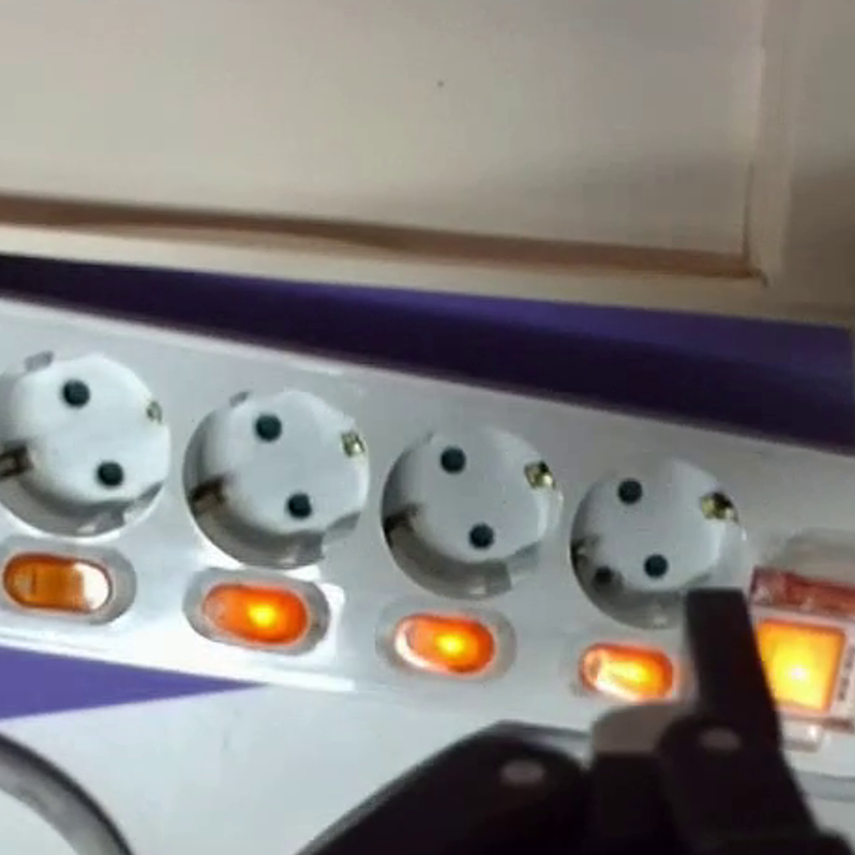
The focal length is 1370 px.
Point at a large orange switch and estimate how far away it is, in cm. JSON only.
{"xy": [803, 665], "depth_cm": 31.8}
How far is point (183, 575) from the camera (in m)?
0.296
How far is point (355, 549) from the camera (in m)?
0.299
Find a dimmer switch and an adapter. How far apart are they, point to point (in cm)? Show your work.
Dimmer switch: pixel (53, 583), depth ≈ 29.2 cm
Adapter: pixel (182, 394), depth ≈ 28.6 cm
Offset across the image ≈ 4.9 cm
Depth offset = 29.2 - 28.6 = 0.6 cm
Distance = √(offset across the image² + depth offset²) = √(4.9² + 0.6²) = 4.9 cm
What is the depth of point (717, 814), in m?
0.114
